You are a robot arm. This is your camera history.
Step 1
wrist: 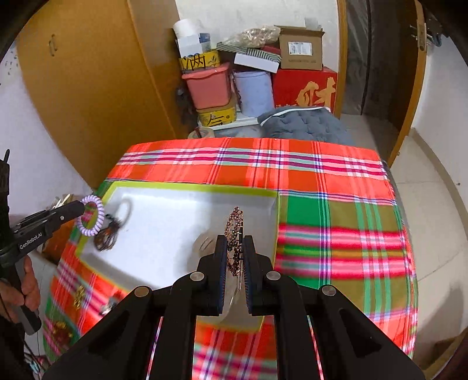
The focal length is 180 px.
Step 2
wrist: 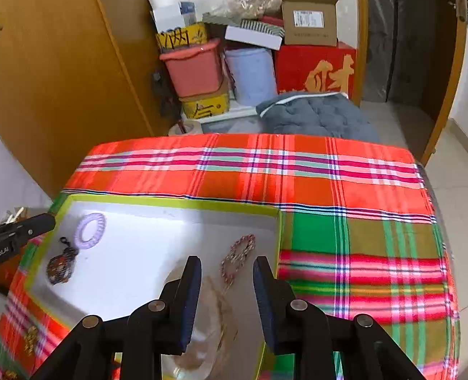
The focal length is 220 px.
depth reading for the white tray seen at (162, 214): 229 mm.
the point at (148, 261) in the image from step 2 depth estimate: 204 mm.
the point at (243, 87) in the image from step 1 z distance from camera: 794 mm.
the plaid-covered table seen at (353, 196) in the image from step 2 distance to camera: 222 mm.
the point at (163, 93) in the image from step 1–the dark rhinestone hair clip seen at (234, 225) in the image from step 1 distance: 677 mm.
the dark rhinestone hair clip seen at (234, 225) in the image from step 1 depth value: 143 mm.
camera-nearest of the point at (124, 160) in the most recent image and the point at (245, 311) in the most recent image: The point at (245, 311) in the most recent image.
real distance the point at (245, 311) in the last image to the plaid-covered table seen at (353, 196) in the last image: 165 mm.
